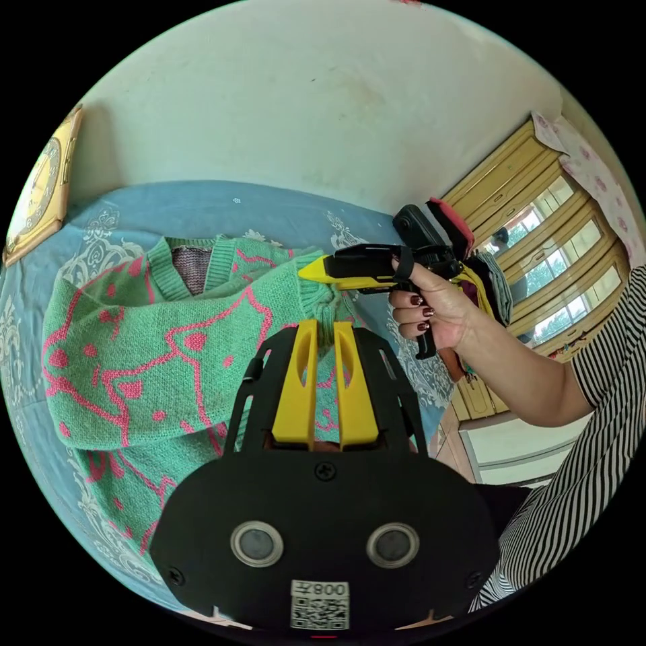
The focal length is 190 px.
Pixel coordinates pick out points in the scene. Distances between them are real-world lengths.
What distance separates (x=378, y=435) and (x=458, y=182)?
194.4cm

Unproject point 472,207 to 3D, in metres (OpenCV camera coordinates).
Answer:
(1.173, -0.966, 1.041)

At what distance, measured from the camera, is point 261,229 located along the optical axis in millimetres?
477

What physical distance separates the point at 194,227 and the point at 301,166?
0.53 metres

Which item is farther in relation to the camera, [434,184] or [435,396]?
[434,184]

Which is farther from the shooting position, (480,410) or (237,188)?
(480,410)

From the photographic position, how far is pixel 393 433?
6.1 cm

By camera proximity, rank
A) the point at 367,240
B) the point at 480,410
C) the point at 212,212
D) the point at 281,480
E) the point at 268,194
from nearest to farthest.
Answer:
1. the point at 281,480
2. the point at 212,212
3. the point at 268,194
4. the point at 367,240
5. the point at 480,410

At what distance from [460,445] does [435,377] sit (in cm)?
203.1

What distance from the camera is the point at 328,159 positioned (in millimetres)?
619

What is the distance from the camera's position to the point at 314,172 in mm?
657

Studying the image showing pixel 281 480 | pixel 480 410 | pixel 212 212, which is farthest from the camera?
pixel 480 410

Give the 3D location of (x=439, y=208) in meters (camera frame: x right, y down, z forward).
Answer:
(0.741, -0.777, 0.940)

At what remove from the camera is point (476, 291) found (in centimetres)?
53.7

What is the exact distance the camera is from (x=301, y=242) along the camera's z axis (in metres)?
0.54

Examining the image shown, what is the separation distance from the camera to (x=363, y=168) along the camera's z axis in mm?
732

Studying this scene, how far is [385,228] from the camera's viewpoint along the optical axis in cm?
103.1

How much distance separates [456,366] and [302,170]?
1025 millimetres

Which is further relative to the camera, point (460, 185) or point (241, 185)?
point (460, 185)

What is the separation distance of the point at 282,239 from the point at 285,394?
524mm

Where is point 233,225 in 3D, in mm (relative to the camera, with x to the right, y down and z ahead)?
(-245, -276, 429)

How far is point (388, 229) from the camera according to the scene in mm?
1051

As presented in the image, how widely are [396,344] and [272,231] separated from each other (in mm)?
495
